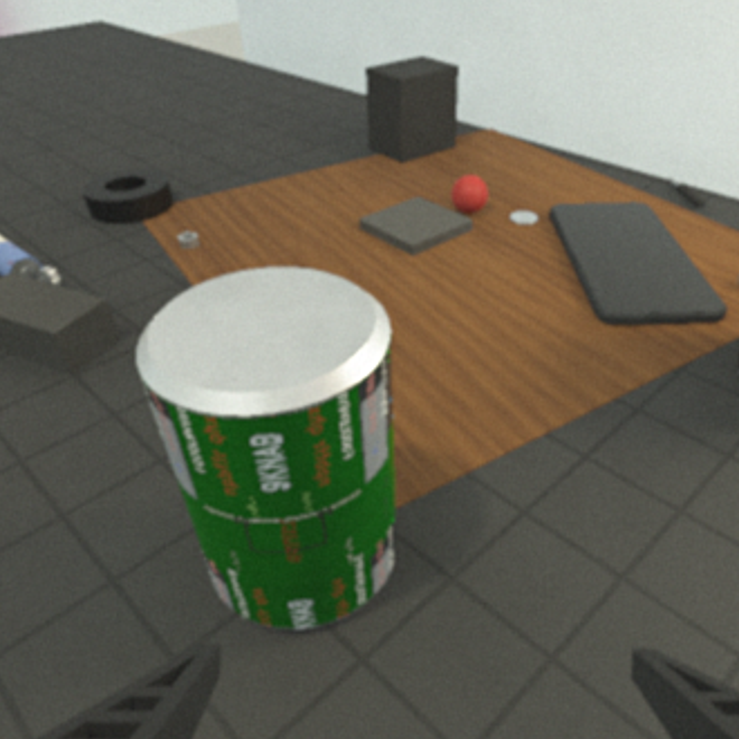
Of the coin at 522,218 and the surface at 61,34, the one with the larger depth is the surface at 61,34.
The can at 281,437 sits seventeen centimetres from the camera.
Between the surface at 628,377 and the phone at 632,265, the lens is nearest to the surface at 628,377.
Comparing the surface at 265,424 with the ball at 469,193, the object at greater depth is the ball at 469,193.
